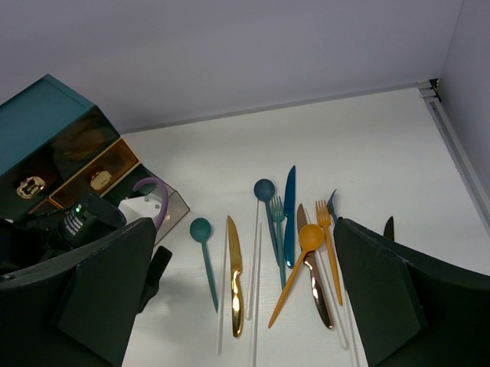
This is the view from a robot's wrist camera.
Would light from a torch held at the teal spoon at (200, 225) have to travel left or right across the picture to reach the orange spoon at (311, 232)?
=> right
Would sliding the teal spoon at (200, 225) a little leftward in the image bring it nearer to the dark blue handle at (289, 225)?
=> no
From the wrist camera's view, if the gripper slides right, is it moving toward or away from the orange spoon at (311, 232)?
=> toward
